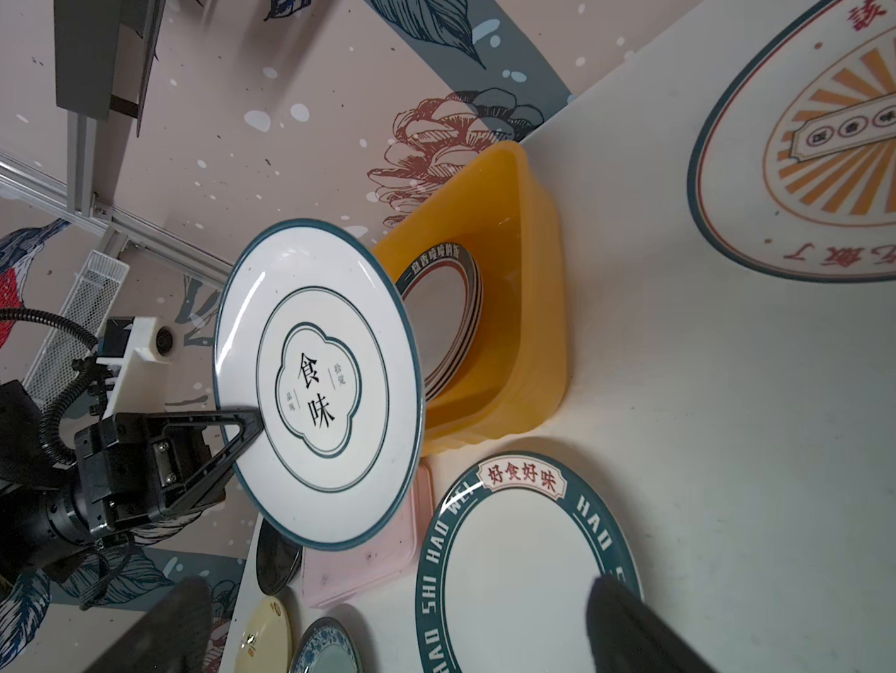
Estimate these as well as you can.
- Measure the sideways offset of the top plate seen at (315,340) from the jaws.
- Left 4.7 centimetres
- What forward distance along the approach axis separates the fingertips from the top plate seen at (315,340)?
- 16.9 centimetres
